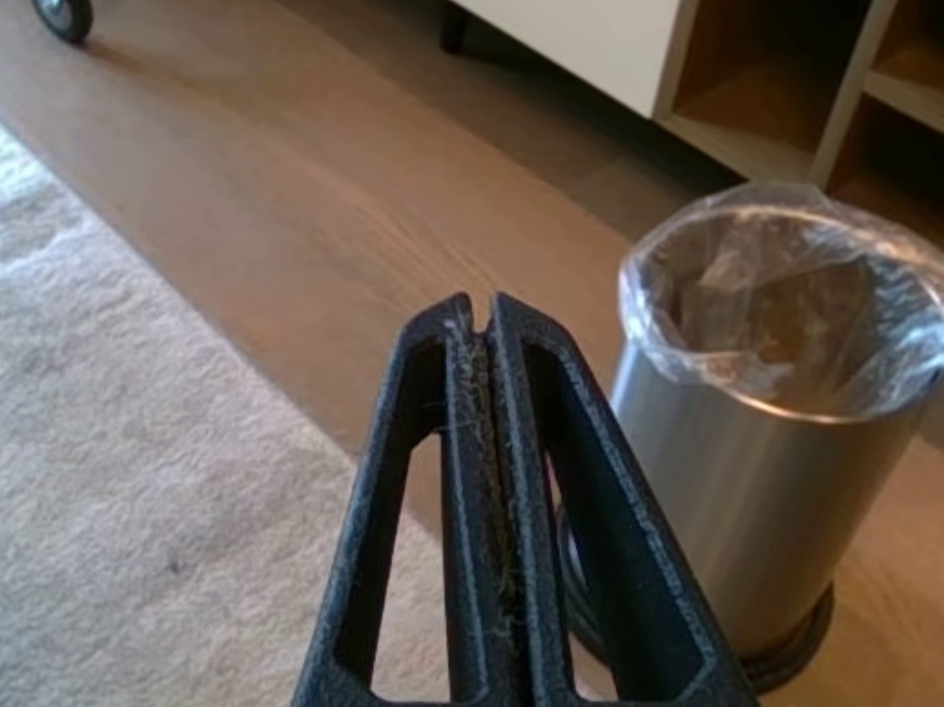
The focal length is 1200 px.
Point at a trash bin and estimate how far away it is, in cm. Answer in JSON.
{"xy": [802, 316], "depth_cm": 81.1}
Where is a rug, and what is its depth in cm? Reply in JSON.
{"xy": [64, 489], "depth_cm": 100.6}
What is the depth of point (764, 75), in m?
1.236
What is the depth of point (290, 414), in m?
1.076
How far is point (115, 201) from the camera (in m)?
1.276
